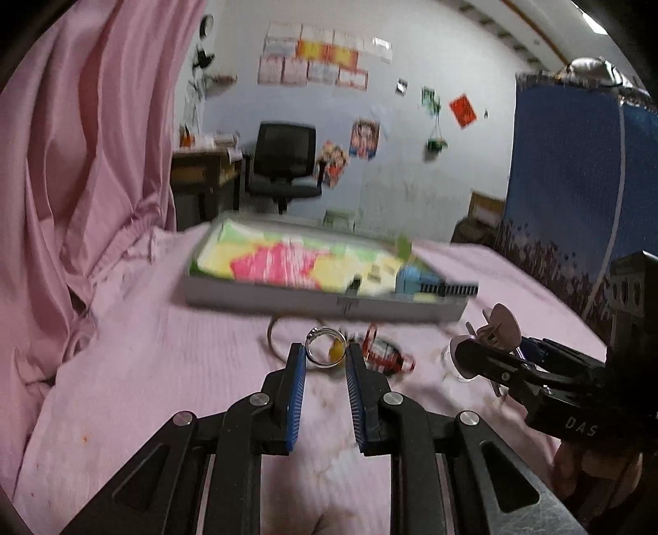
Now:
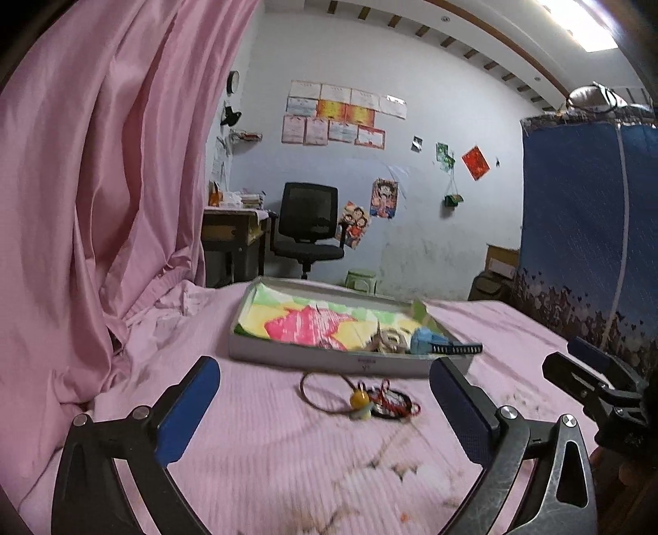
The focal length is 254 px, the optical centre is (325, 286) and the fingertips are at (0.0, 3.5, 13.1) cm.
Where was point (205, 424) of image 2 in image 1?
[156, 392]
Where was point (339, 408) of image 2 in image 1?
[316, 364]
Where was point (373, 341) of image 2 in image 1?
[354, 279]
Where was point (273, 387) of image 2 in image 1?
[236, 339]
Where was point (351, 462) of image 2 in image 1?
[338, 443]
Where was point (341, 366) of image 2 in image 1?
[316, 308]
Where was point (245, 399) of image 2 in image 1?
[202, 357]
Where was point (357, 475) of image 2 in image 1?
[346, 459]
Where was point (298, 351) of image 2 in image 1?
[266, 292]
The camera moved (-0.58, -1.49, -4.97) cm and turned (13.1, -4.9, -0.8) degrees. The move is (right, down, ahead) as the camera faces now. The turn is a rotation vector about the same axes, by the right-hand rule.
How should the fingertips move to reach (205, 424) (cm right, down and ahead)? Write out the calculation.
Match in image 1: (156, 392)
Lens distortion: too large to triangulate
Depth by eye ~ 16.9 cm
Right of the camera ~ -9.8 cm
Down from the camera ~ 11.2 cm
Offset = (right, down, depth) - fingertips = (-9.8, 11.2, 16.9) - (0.0, 3.5, 13.1) = (-9.8, 7.7, 3.8) cm
Between the fingers? no
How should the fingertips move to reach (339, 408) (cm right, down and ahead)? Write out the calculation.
Match in image 1: (316, 364)
Lens distortion: too large to triangulate
Depth by eye ~ 22.4 cm
Right of the camera ~ 1.4 cm
Down from the camera ~ 11.7 cm
Offset = (right, down, depth) - fingertips = (1.4, 11.7, 22.4) - (0.0, 3.5, 13.1) = (1.4, 8.2, 9.3) cm
Between the fingers? no
